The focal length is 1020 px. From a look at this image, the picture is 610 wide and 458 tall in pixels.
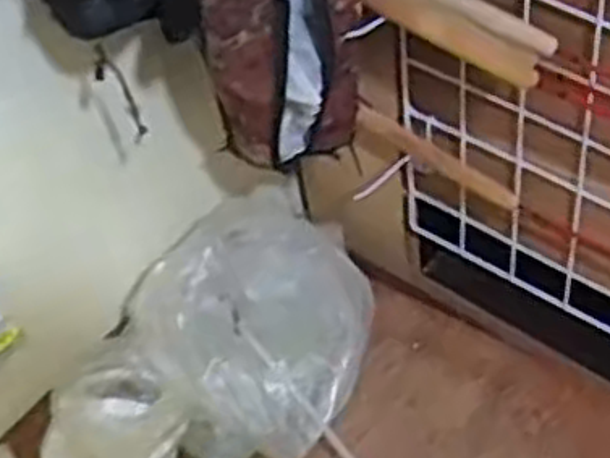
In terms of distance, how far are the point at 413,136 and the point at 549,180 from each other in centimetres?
13.4

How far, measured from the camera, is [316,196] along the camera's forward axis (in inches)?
43.36

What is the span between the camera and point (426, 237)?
1.013 metres

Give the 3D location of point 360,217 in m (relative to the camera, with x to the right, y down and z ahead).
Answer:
(0.058, -0.012, 1.059)

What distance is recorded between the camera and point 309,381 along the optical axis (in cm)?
83.5

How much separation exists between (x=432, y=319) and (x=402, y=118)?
184 mm

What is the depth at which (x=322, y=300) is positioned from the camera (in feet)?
2.979

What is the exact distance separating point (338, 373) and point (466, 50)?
0.284 m

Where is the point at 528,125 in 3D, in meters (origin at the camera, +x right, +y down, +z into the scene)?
(0.178, -0.083, 0.804)

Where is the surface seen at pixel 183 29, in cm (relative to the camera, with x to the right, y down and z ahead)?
(-7.4, -12.7, 67.5)

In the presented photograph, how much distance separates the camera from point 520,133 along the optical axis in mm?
819

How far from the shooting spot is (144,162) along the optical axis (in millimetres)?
909

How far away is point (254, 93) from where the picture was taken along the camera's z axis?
72.5cm

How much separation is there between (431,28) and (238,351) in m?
0.309

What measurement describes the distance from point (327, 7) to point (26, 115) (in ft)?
0.778

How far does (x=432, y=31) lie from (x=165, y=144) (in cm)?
30.0

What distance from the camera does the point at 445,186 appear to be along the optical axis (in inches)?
36.29

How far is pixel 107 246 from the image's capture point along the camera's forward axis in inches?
35.60
